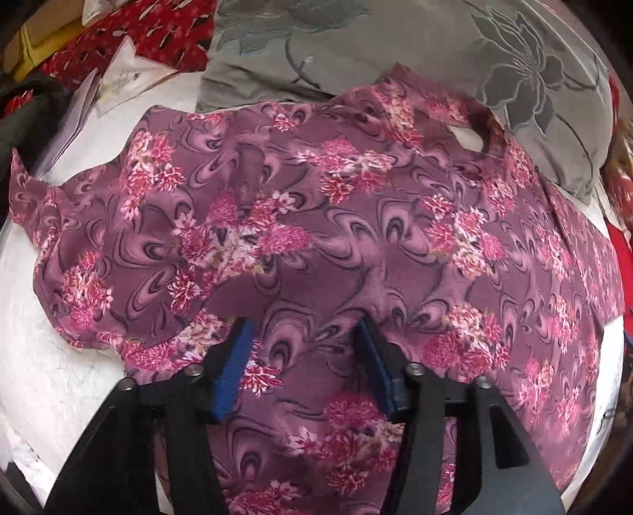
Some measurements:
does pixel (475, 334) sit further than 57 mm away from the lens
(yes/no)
yes
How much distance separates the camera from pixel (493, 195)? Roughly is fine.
146 mm
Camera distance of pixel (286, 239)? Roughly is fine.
121 mm
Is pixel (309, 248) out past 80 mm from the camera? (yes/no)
yes
